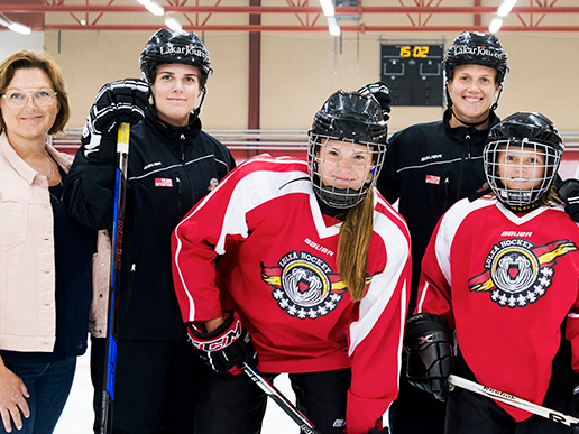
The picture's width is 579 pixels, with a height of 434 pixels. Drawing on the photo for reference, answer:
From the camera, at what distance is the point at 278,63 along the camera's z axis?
40.9 ft

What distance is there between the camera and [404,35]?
12042mm

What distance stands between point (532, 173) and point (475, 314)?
45cm

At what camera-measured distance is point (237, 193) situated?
1.73m

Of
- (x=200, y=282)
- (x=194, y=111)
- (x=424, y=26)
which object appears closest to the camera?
(x=200, y=282)

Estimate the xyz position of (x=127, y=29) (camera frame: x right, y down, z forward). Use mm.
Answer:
(-3304, -3843, 12337)

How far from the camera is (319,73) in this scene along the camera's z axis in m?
12.3

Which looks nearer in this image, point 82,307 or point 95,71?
point 82,307

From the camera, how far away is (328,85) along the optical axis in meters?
12.3

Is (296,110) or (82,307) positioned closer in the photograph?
(82,307)

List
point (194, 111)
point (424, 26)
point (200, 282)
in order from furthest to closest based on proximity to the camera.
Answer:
point (424, 26) > point (194, 111) > point (200, 282)

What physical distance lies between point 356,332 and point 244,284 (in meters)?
0.38

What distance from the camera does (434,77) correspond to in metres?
11.5

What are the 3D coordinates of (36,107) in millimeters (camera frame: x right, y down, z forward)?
(-773, -338, 1872)

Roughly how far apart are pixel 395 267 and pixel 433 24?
11520 millimetres

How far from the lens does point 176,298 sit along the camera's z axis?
192 cm

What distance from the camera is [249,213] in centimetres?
173

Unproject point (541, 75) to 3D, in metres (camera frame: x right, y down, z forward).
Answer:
(5.25, -2.95, 11.81)

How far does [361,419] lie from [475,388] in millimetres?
343

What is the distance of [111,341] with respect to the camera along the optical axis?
182 cm

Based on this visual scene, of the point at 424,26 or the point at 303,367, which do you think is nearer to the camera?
the point at 303,367

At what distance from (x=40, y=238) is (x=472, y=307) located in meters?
1.29

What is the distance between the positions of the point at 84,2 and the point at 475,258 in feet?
42.7
